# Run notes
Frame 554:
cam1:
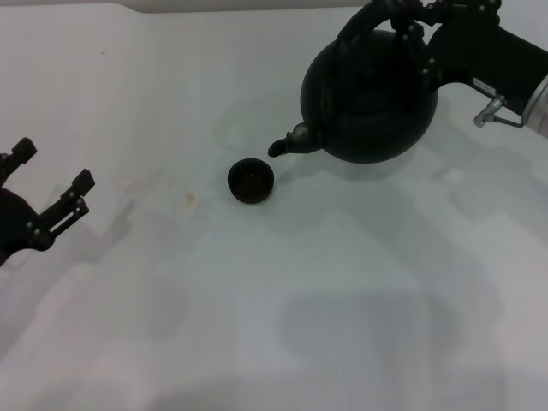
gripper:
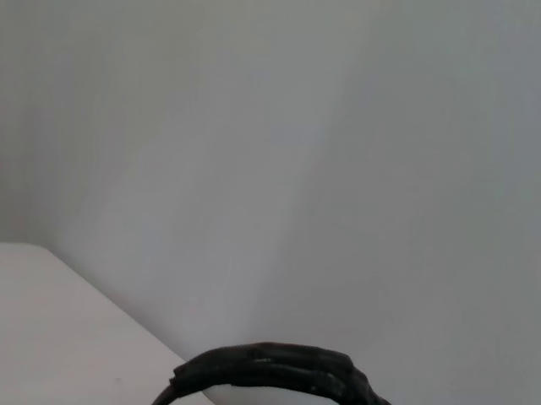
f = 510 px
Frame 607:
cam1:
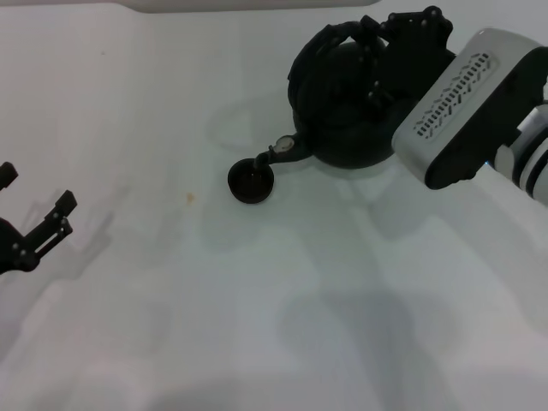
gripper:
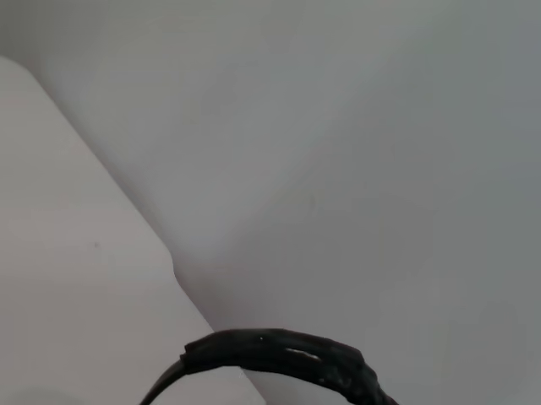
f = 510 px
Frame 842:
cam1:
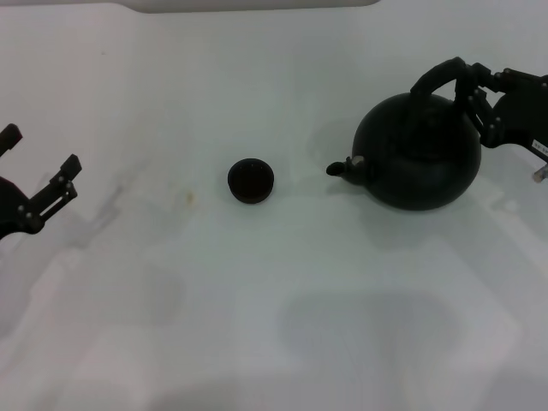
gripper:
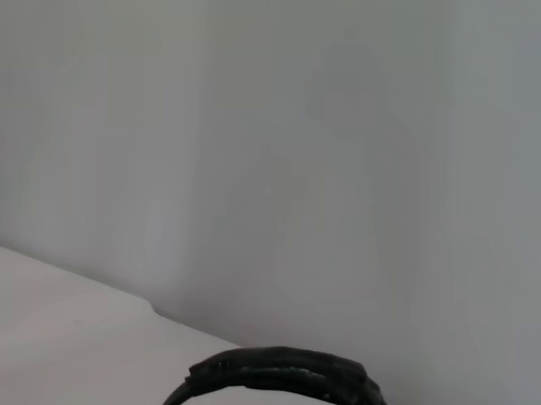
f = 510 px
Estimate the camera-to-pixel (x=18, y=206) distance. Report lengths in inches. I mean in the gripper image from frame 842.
31.3 in
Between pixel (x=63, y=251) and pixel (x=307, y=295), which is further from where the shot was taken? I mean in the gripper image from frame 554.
pixel (x=63, y=251)
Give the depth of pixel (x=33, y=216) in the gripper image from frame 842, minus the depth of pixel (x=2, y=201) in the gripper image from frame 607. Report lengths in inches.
12.9 in
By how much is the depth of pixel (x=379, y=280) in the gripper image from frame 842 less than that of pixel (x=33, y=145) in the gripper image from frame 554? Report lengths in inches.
16.3 in
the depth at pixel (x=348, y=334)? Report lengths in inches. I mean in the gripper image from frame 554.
19.7 in
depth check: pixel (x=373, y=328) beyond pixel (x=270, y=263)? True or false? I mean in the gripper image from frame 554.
false
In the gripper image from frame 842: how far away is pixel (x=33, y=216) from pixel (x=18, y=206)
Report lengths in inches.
1.6 in
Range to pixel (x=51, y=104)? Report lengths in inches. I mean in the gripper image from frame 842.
28.5 in
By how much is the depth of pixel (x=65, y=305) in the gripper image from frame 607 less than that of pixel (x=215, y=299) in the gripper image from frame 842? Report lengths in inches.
8.2 in
